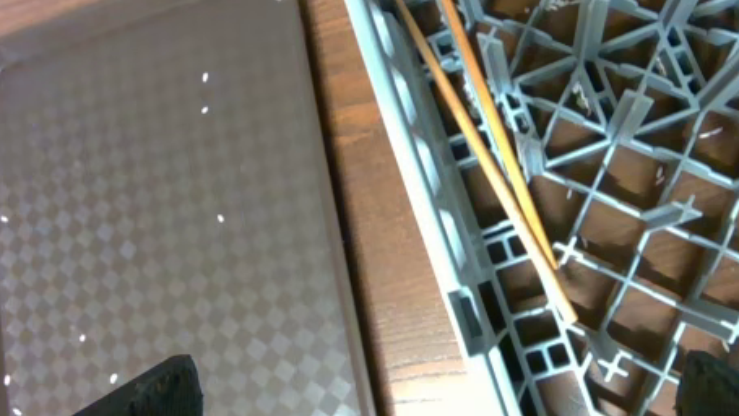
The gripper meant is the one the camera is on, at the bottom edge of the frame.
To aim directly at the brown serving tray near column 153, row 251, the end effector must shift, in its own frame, down.
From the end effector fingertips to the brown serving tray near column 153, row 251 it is 35.0 centimetres.
